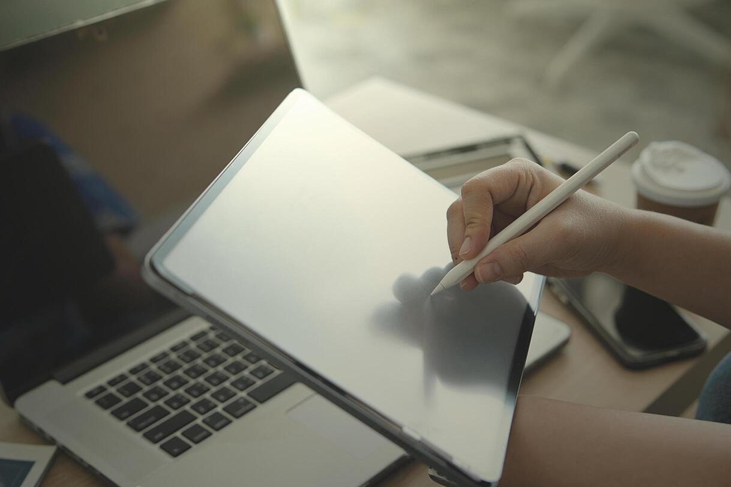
Width-wise, the tablet at (x=356, y=287) comes in at 19.0 centimetres.
The longest side of the white plastic lid at (x=680, y=175) is approximately 8.3 centimetres.
The distance between the lens and the white plastic lid at (x=680, y=175) is 81.3 centimetres.
